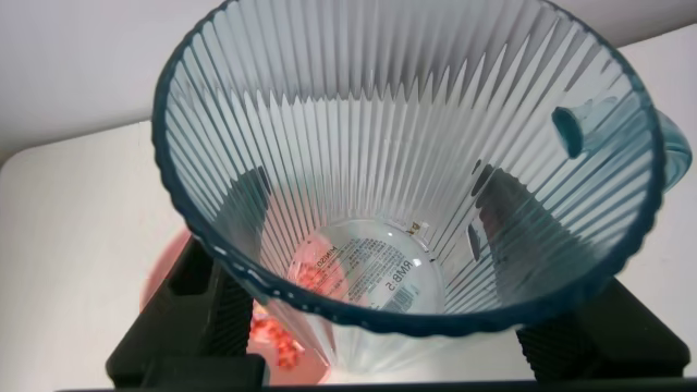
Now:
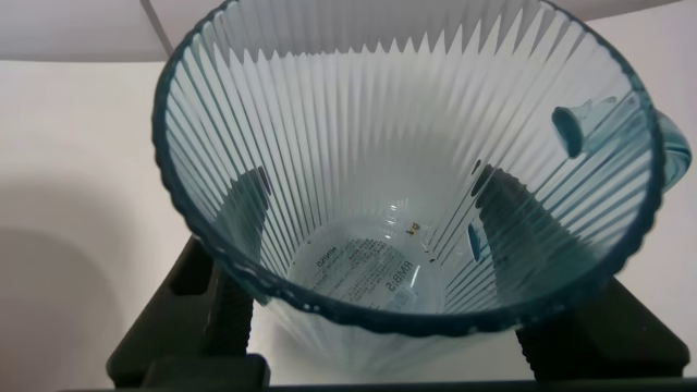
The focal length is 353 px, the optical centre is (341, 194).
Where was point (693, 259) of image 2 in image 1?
[666, 214]
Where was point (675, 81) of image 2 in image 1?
[684, 98]
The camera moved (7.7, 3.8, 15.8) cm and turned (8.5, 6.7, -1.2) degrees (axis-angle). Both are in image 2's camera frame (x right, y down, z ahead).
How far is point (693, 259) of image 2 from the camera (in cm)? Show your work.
Same point in image 1: (666, 214)
Lens distortion: small
With the camera's turn undone = (666, 214) rotated by (-8.5, -6.7, 1.2) degrees = (601, 269)
Parallax in x = 601 - 693 = -92 px
Pixels from centre = 601 - 341 = 260 px
Depth = (focal length * move right - pixels from centre * move ahead) / parallax = (353 * 7.7 - 260 * 15.8) / (-92) = (2718.1 - 4108) / (-92) = -1389.9 / (-92) = 15.1 cm
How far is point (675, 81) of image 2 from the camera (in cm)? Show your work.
Same point in image 1: (684, 98)
Lens distortion: small
With the camera's turn undone = (684, 98) rotated by (-8.5, -6.7, 1.2) degrees = (606, 165)
Parallax in y = 165 - 81 = 84 px
Pixels from centre = 165 - 194 = -29 px
Depth = (focal length * move down - pixels from centre * move ahead) / parallax = (353 * 3.8 - (-29) * 15.8) / 84 = (1341.4 - (-458.2)) / 84 = 1799.6 / 84 = 21.4 cm
